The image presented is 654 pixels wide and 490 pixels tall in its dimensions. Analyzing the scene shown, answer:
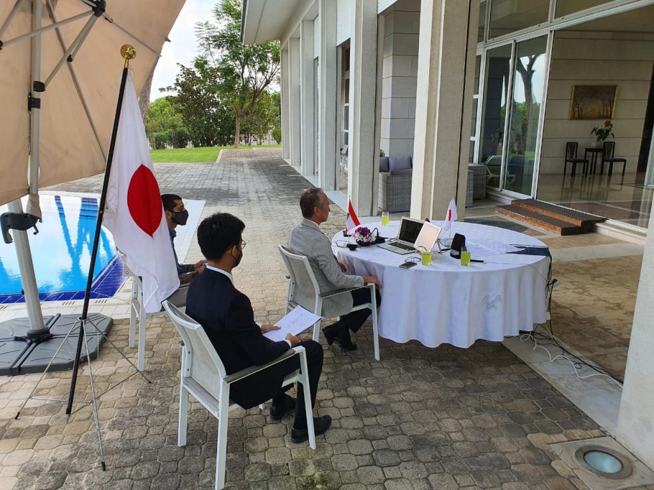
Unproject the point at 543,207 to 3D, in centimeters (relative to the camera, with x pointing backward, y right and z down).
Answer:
(-870, 414, -73)

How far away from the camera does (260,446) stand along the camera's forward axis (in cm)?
275

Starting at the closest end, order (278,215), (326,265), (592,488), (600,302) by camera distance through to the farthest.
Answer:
(592,488), (326,265), (600,302), (278,215)

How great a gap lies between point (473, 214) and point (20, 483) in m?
8.39

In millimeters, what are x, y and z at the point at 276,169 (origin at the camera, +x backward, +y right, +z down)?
(-18156, -2001, -3020)

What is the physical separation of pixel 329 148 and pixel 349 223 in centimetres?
805

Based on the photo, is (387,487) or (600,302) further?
(600,302)

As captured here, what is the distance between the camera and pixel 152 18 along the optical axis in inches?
129

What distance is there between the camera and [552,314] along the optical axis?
454 cm

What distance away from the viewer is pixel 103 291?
5.43 m

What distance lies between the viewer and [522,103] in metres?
9.94

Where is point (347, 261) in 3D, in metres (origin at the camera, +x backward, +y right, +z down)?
(-3.97, 0.18, 0.15)

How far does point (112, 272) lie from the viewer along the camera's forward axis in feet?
20.5

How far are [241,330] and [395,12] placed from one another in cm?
1011

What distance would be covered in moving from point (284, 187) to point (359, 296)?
32.6 ft

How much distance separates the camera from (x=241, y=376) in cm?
238

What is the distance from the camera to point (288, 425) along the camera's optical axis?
2955 mm

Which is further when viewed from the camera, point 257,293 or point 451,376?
point 257,293

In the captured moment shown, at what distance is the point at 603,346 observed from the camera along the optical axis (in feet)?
12.9

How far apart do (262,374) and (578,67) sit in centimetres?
1339

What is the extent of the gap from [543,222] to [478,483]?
645 cm

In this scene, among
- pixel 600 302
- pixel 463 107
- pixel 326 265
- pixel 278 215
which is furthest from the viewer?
pixel 278 215

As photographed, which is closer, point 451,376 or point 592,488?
point 592,488
